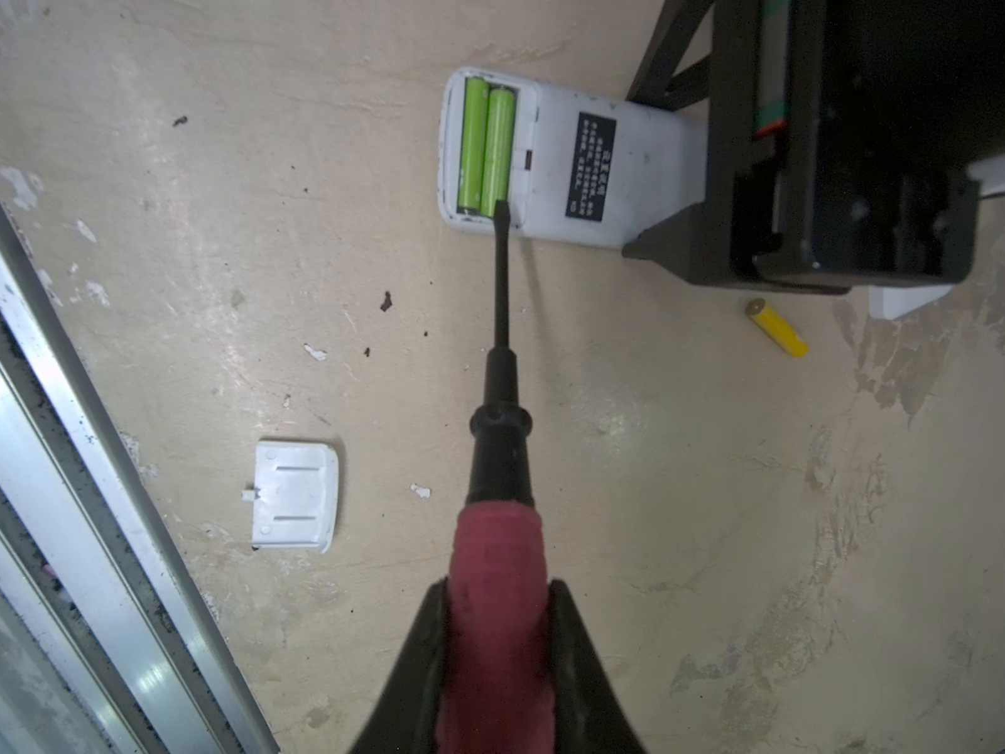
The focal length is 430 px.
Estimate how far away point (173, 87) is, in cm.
14.9
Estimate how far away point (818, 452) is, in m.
0.28
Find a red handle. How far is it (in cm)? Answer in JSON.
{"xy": [498, 695], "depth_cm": 7.1}
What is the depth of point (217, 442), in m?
0.18
